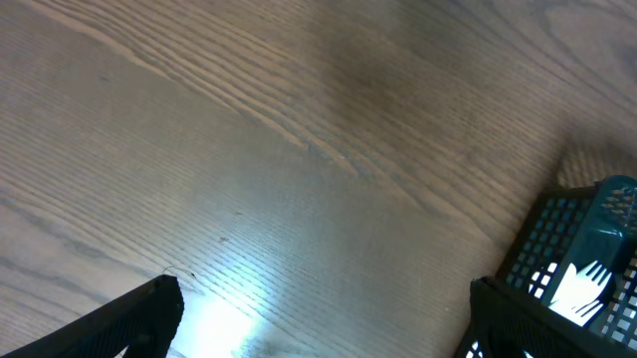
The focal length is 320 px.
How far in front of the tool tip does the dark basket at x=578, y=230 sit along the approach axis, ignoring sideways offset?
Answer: 14.7 cm.
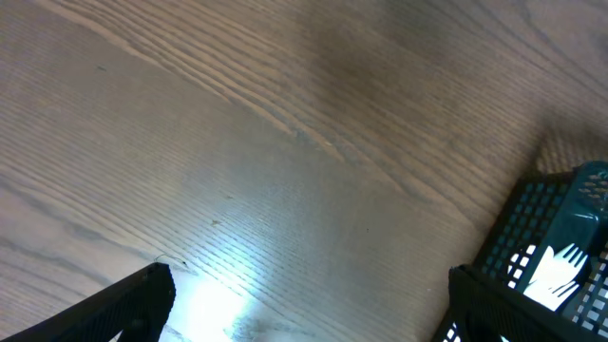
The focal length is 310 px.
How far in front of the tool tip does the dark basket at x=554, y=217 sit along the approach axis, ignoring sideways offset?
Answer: 14.6 cm.
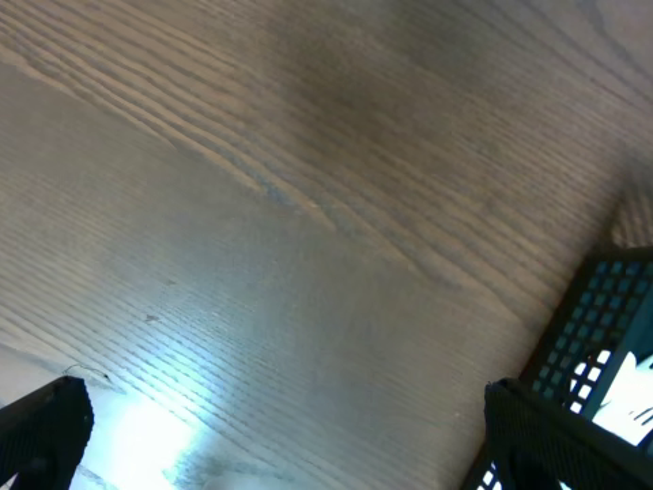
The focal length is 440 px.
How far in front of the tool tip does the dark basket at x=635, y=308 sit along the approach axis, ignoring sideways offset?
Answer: 14.9 cm.
